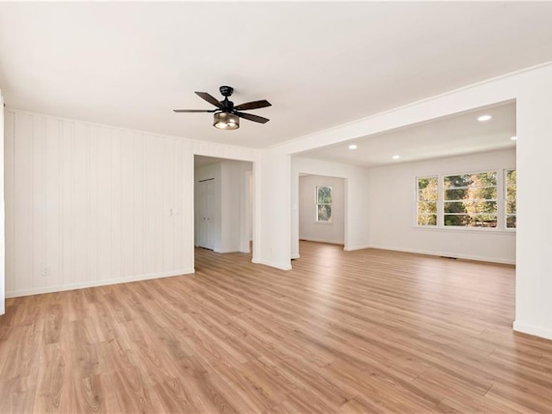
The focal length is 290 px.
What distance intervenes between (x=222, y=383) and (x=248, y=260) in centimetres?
484

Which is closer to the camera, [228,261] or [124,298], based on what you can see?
[124,298]

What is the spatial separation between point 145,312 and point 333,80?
343cm

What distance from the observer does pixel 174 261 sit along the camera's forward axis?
5504 mm

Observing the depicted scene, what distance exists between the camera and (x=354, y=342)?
265cm

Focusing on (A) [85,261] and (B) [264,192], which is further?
(B) [264,192]

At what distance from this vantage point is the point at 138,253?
5.14 metres

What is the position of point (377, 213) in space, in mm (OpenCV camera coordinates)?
(3253, 201, 9042)

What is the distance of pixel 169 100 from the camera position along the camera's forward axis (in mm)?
3612

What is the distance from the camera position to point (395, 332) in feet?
9.38

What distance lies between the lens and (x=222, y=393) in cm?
196

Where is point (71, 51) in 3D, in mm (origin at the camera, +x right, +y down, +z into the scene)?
(-1761, -1337, 2540)

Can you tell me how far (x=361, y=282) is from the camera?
4813 millimetres

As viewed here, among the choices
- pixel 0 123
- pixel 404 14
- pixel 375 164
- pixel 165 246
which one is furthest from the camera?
pixel 375 164

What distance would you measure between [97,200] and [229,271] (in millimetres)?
2613

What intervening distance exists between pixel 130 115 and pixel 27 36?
1952 mm

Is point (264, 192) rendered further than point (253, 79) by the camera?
Yes

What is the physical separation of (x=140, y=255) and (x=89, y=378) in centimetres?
318

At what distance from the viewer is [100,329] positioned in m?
3.05

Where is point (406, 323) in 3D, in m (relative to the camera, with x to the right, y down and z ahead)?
(1.43, 1.27, 3.08)

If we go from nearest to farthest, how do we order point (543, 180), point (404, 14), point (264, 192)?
point (404, 14), point (543, 180), point (264, 192)

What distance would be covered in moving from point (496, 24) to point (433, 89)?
3.66ft

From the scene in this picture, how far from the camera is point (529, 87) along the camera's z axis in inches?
107
